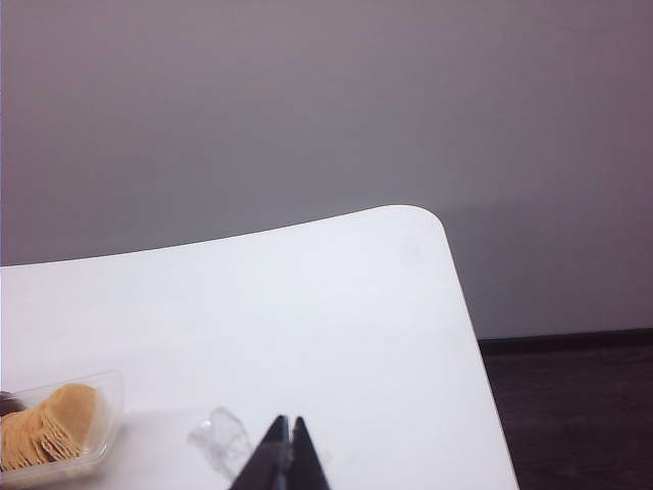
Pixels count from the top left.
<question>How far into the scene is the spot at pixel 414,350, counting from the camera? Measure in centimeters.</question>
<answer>34.6 cm.</answer>
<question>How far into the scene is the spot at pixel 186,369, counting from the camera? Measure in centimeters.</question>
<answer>36.8 cm.</answer>
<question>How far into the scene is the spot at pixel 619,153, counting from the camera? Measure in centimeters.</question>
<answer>74.4 cm.</answer>
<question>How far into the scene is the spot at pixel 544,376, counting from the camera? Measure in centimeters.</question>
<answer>111.9 cm.</answer>
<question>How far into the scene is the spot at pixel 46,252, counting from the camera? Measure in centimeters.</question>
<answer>94.7 cm.</answer>
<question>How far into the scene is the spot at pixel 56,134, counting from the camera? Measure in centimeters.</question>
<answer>76.2 cm.</answer>
